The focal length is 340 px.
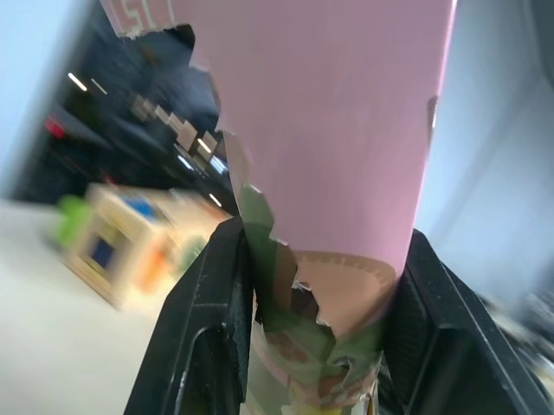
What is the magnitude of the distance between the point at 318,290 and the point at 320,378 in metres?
0.025

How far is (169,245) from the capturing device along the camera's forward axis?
50.0 centimetres

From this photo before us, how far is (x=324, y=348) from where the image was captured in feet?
0.230

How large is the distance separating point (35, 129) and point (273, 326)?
3.158 feet

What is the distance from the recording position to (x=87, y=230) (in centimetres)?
48.9

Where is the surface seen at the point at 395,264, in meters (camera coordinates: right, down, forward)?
(0.021, 0.010, 0.061)

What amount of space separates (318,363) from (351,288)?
2.2 centimetres

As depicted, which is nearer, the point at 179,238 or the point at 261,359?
the point at 261,359

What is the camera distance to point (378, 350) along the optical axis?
2.86 inches

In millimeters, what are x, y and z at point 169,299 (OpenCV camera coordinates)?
(-20, 17, 63)

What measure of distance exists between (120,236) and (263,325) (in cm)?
44.4

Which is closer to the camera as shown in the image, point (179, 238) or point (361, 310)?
point (361, 310)

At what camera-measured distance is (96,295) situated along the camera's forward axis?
49.2cm

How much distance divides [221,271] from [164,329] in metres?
0.014

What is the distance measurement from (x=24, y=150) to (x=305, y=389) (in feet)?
3.108

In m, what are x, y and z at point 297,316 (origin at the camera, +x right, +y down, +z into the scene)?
(0.004, 0.022, 0.068)

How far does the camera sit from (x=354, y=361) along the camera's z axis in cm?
7.2

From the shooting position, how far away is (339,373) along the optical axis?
0.242 ft

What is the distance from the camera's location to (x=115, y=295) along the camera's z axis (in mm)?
470

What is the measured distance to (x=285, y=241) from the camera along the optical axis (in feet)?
0.201

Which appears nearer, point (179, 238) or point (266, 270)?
point (266, 270)
